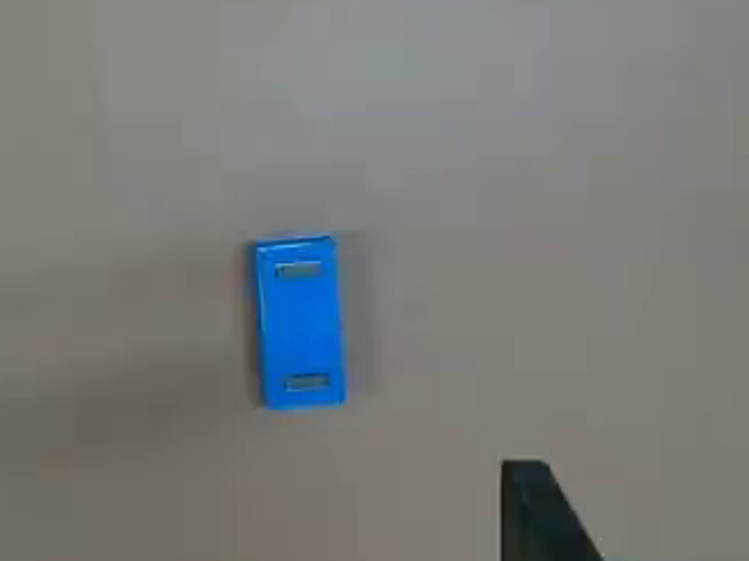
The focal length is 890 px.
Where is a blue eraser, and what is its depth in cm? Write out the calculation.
Location: (296, 269)
Edges: (292, 240), (305, 406)
Apparent span = sqrt((305 - 292)**2 + (406 - 240)**2) = 167 px
Real span ~ 10.9 cm
Depth = focal length * real span / apparent span = 890 * 10.9 / 167 = 58.1 cm
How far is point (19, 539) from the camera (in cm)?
59.7
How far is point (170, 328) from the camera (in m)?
0.598
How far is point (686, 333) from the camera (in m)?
0.607
